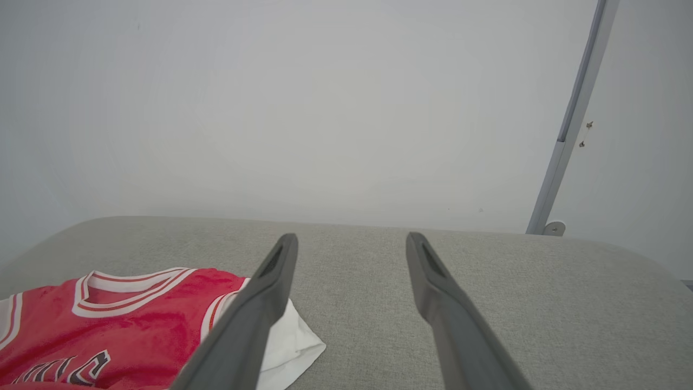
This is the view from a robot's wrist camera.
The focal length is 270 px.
Query: How far away from the viewer does the spot at (288,254) sit (millimetres)?
Result: about 96 mm
Query: At which pixel can you see the thin metal pole, and how far away, in millimetres?
Result: (574,118), 520 mm
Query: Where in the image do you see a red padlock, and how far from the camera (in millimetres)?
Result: I don't see the red padlock anywhere in the frame.
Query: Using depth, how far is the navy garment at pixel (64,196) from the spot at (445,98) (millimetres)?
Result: The camera can't see the navy garment from here.
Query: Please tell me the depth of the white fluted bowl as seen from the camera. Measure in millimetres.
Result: This photo doesn't show any white fluted bowl.
